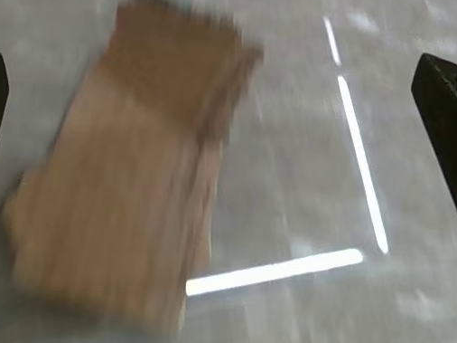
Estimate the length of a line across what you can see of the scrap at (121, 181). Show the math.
Actual size ≈ 12.3 cm
Edges: (79, 309), (180, 5)
Apparent size = √((180 - 79)² + (309 - 5)²) = 320 px
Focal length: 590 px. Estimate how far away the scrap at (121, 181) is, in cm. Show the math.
Distance from the camera = focal length × actual size / apparent size = 590 × 12.3 / 320 = 22.7 cm
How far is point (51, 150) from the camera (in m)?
0.210
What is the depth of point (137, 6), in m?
0.238
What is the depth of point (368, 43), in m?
0.259
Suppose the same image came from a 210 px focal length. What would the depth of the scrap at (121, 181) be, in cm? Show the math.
Distance from the camera = focal length × actual size / apparent size = 210 × 12.3 / 320 = 8.1 cm
